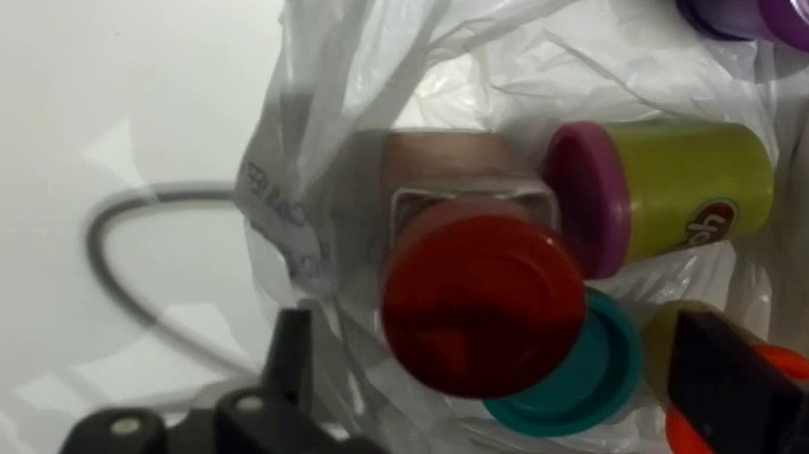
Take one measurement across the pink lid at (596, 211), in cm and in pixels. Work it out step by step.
Physical span ≈ 4.8 cm
Edges: (566, 125), (618, 271)
Apparent span = √((618 - 566)² + (271 - 125)²) = 155 px
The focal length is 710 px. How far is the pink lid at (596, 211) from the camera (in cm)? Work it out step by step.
Depth = focal length · physical span / apparent span = 710 · 4.8 / 155 = 22.0 cm
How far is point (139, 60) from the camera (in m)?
0.240
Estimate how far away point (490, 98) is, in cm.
23.7
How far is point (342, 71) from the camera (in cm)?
17.2
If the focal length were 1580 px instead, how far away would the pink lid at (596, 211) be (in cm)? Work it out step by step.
Depth = focal length · physical span / apparent span = 1580 · 4.8 / 155 = 48.9 cm
